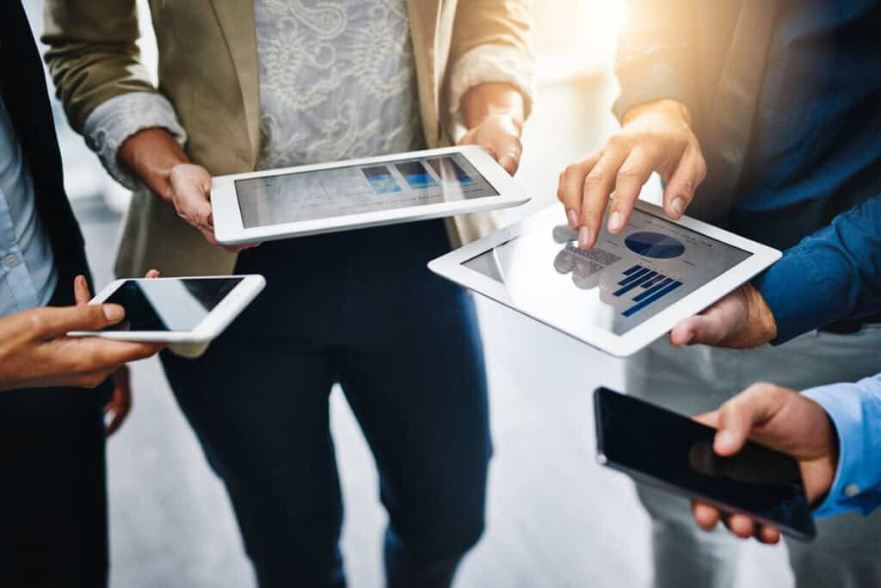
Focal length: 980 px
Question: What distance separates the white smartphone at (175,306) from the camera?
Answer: 70.5 centimeters, roughly.

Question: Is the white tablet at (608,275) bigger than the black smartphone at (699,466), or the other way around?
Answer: bigger is the white tablet

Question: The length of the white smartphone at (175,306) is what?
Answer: I make the white smartphone at (175,306) about 14.2 centimeters.

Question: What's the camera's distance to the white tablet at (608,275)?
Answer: It's roughly 72.6 centimeters from the lens.

